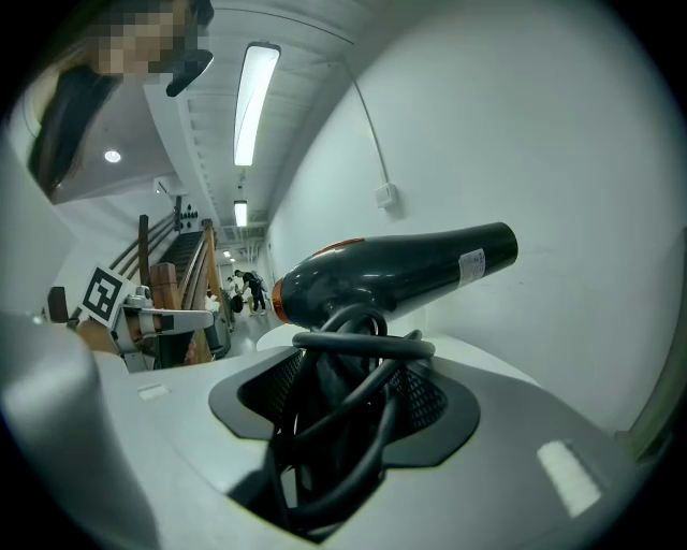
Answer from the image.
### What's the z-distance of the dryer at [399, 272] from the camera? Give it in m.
0.12 m

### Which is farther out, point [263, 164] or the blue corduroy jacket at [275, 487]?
not in view

